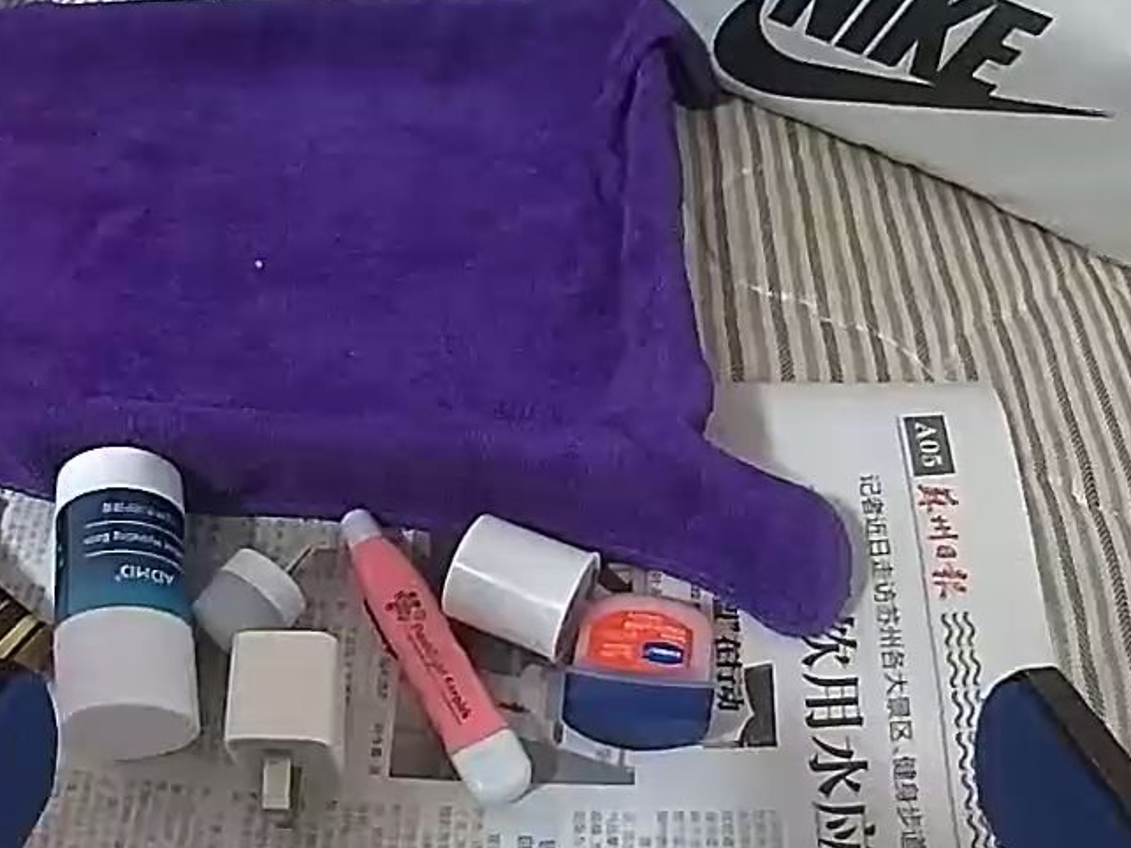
> Is it accurate to tell a viewer of this photo that the pink tube sits on the left side of the blue-and-white bottle near column 122, row 595?
no
> If the arm picks up the white cap near column 523, row 581 and sets it down on the blue-and-white bottle near column 122, row 595, is its sideways motion in the image leftward?
yes
> Would a robot be mistaken if it reported that the white charger appears left of the white cap near column 523, row 581 in the camera image?
no
